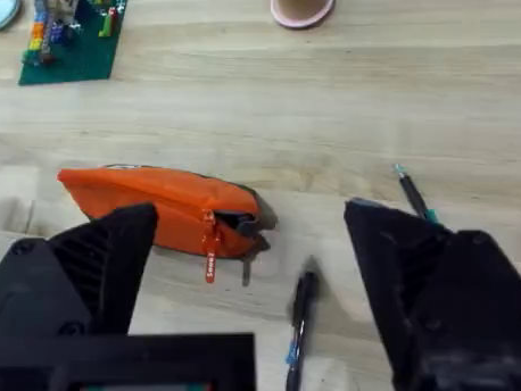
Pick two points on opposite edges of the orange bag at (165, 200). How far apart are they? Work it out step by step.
Actual size ~ 17.1 cm
Opposite edges: (104, 167), (252, 248)
Size in the image = sqrt((252 - 104)**2 + (248 - 167)**2) = 169 px
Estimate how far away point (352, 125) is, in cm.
46.0
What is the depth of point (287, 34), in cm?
52.3
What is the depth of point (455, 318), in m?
0.11
